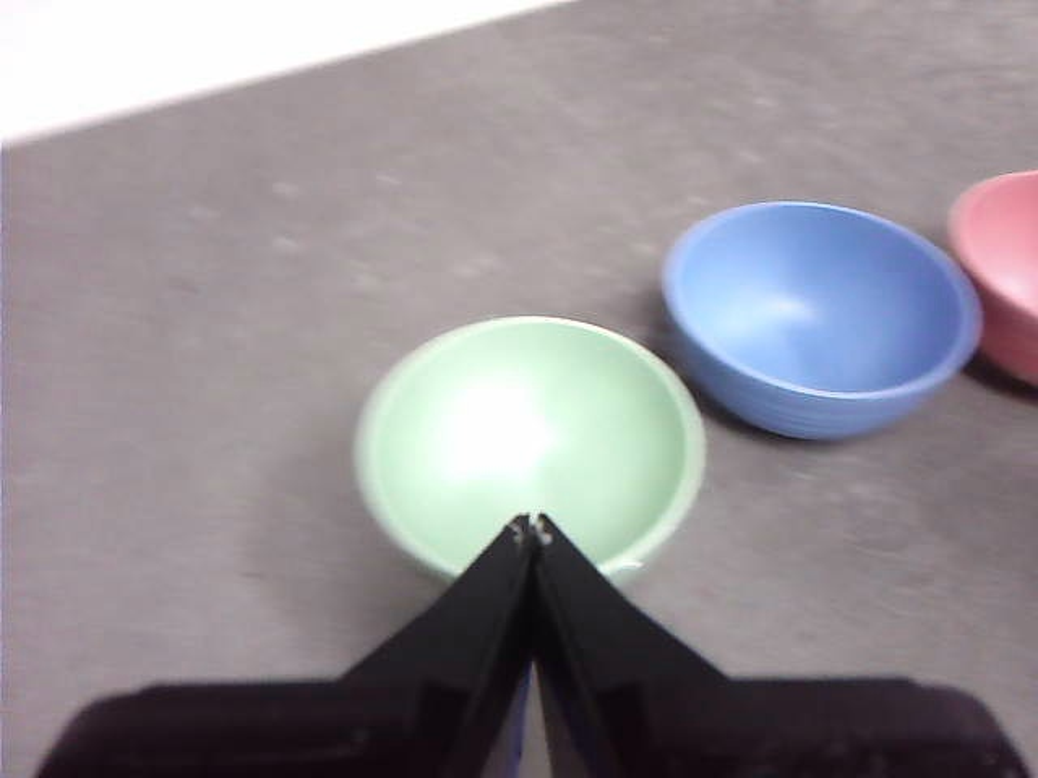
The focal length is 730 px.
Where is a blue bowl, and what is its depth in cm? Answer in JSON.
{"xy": [821, 316], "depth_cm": 44.1}
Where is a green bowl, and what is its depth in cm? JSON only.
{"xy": [532, 436], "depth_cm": 39.6}
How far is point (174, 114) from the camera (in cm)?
68.4
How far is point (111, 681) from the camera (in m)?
0.336
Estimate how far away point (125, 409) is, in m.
0.445
